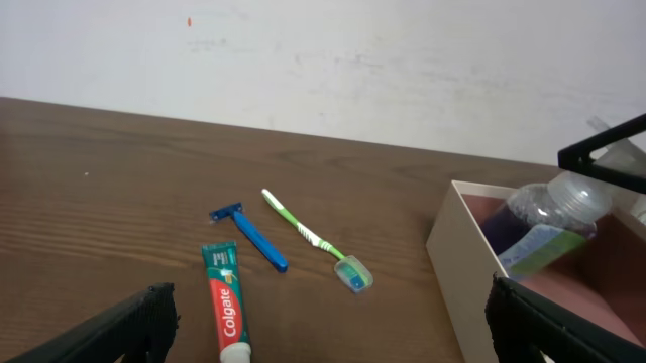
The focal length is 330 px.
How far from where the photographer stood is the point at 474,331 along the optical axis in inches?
10.57

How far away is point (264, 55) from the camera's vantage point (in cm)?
54.7

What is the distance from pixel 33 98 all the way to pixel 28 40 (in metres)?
0.10

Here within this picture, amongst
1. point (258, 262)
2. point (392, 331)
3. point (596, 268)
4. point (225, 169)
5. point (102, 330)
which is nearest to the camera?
point (102, 330)

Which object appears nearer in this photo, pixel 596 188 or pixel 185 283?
pixel 596 188

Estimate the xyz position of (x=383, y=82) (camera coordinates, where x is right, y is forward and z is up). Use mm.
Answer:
(100, 573, 176)

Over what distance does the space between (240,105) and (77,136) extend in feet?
0.83

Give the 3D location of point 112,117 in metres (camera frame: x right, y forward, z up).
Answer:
(-0.372, 0.566, 0.113)

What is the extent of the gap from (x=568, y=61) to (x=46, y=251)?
0.78 metres

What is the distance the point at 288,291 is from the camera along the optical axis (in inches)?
12.01

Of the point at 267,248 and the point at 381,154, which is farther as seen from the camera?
the point at 381,154

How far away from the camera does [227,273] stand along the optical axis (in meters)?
0.29

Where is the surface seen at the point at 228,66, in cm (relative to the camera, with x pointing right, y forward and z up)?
(-16.6, 55.5, 19.8)

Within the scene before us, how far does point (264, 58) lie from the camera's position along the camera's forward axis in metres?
0.55

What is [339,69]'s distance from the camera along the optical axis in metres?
0.56

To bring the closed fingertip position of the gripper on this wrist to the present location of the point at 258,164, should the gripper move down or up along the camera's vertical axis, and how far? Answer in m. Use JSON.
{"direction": "up", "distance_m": 0.061}

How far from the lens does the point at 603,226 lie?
0.36m

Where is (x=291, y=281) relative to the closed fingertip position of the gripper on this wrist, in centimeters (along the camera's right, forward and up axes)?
(-3.3, 22.0, -6.2)

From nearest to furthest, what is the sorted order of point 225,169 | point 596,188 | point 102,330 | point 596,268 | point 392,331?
point 102,330 < point 596,188 < point 392,331 < point 596,268 < point 225,169

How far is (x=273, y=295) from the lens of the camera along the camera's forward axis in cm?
29.8

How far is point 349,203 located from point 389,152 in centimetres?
19.9

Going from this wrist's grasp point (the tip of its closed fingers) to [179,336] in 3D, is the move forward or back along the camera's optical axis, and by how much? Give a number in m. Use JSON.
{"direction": "forward", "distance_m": 0.158}

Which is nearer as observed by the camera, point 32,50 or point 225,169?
point 225,169

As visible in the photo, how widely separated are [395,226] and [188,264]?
244mm

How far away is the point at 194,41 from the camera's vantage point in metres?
0.53

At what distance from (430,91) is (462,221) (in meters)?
0.34

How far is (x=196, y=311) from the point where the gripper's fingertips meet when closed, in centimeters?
22.2
